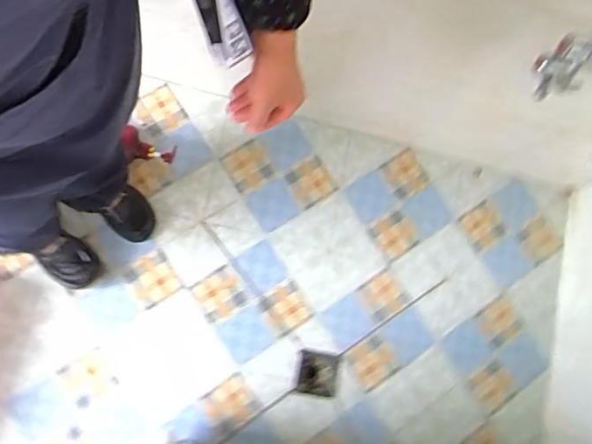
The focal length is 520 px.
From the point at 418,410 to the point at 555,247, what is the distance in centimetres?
52.7

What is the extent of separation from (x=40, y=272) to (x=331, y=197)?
0.663 metres

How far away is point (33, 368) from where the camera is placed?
1.025 metres

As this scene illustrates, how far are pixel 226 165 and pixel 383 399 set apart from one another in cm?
64.2

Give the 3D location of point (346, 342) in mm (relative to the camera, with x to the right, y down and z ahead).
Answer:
(118, 281, 1221)

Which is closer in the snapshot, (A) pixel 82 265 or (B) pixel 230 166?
(A) pixel 82 265

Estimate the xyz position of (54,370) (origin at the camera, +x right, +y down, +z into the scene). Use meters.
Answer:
(-0.492, 0.302, 1.036)

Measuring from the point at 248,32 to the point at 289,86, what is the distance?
87 millimetres

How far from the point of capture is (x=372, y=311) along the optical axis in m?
1.204

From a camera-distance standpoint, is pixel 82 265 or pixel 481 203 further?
pixel 481 203

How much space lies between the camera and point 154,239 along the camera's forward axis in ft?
3.669

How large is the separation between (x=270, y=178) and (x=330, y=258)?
9.10 inches

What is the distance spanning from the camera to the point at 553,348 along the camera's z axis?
1257 mm

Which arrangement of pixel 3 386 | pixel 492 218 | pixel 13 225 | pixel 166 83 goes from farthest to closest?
pixel 492 218 → pixel 166 83 → pixel 3 386 → pixel 13 225

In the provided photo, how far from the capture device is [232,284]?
1.141m

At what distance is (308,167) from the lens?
1221 mm

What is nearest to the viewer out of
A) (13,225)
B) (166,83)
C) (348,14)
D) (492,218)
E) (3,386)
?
(13,225)

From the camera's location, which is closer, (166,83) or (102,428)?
(102,428)

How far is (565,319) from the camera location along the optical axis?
4.124ft

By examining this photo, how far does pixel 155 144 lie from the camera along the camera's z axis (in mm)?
1131

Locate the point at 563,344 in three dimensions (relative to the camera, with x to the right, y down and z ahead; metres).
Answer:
(0.624, 0.287, 1.243)

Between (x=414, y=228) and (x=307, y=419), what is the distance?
0.508 meters

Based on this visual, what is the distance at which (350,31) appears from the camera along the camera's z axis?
3.011ft
